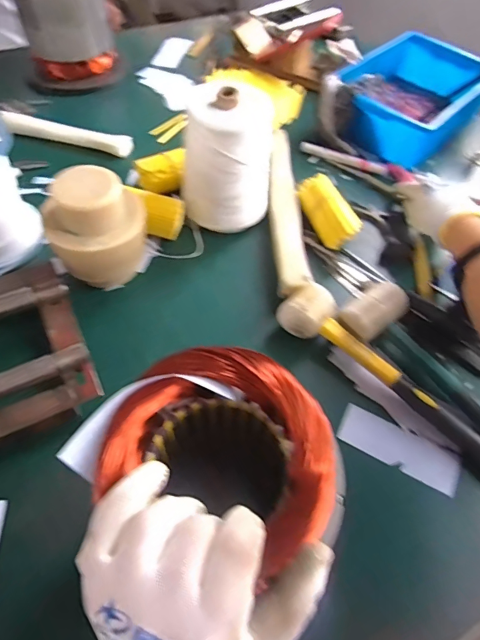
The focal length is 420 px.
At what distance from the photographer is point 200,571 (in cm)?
19.0

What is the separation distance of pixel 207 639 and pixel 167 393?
0.133 metres

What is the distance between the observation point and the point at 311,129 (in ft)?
2.347

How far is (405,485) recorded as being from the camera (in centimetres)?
42.8

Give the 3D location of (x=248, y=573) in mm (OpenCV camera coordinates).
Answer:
(4, 116, 194)

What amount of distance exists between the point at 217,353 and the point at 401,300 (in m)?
0.302

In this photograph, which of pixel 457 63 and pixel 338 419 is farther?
pixel 457 63

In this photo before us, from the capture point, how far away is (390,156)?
719 millimetres

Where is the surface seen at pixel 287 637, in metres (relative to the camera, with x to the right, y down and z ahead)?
(0.023, 0.152, 0.203)

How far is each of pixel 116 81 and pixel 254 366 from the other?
0.799 meters

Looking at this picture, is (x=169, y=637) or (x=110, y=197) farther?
(x=110, y=197)

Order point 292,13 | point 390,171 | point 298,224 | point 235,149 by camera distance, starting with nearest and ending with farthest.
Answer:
1. point 235,149
2. point 298,224
3. point 390,171
4. point 292,13

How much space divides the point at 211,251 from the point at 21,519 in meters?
0.380

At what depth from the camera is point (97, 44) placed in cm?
78.8

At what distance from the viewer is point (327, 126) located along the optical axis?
0.708 metres

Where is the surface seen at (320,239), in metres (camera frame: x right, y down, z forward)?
(0.112, -0.113, 0.590)

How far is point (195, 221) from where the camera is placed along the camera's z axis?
59.5 centimetres

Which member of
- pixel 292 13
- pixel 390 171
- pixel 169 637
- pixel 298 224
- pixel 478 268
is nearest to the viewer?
pixel 169 637

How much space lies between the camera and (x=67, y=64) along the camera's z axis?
2.580ft

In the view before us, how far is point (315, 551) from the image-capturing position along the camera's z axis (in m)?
0.206

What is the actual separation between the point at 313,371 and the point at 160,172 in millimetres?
363

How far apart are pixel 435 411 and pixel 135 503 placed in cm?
34.7
